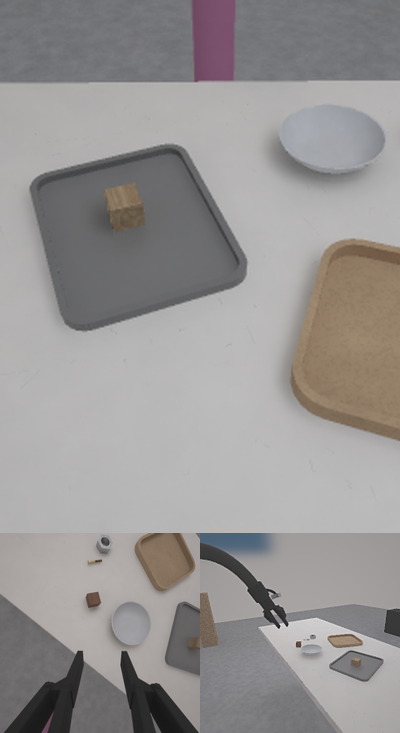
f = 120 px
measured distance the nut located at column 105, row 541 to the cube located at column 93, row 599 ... 18.4 cm.
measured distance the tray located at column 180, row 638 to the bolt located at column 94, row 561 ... 37.1 cm.
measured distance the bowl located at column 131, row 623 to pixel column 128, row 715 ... 112.0 cm.
